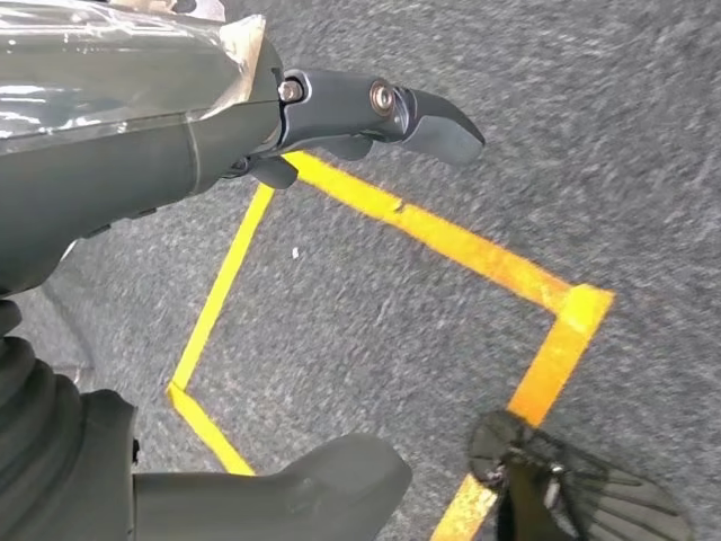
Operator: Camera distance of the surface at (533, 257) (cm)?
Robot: ~55 cm.
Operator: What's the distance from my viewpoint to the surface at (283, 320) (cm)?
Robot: ~76 cm.
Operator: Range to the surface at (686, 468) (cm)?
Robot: ~47 cm.
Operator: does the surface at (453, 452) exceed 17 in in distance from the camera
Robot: Yes.
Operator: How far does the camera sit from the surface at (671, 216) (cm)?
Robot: ~48 cm.
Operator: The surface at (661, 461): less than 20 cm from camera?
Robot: No.
